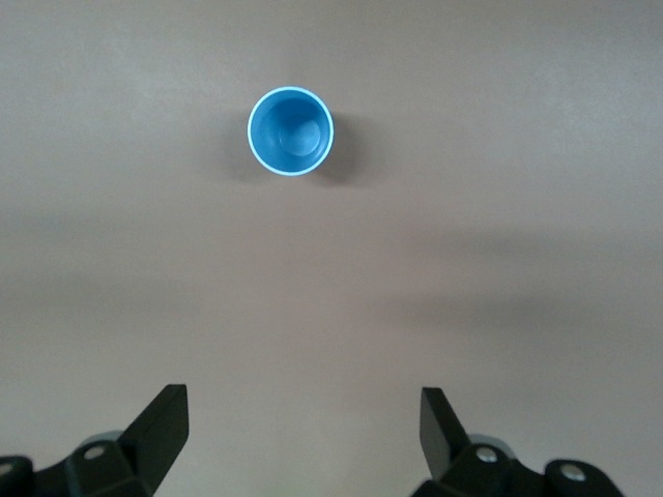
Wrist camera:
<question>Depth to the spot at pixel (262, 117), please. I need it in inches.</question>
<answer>The depth is 15 in.</answer>
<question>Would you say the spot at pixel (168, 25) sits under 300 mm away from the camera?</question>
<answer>no</answer>
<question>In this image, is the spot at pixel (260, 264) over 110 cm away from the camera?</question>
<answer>no</answer>
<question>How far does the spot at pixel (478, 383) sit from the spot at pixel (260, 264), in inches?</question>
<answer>It's about 13 in.</answer>
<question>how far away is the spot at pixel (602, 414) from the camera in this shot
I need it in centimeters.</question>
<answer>Around 55 cm.</answer>
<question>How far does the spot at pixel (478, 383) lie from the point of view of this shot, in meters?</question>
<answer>Somewhere near 0.54 m.</answer>
